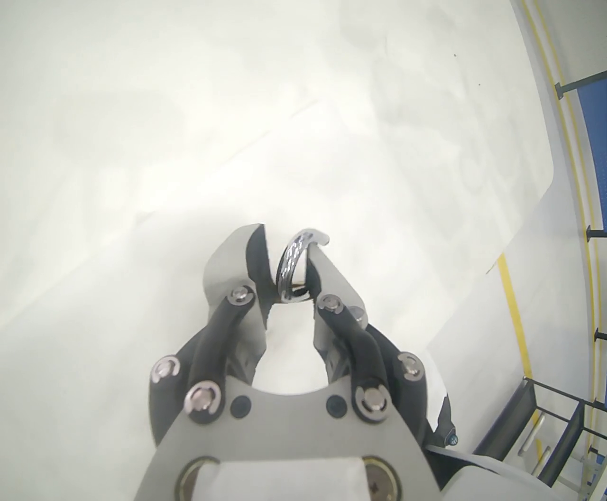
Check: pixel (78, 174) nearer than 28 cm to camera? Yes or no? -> yes
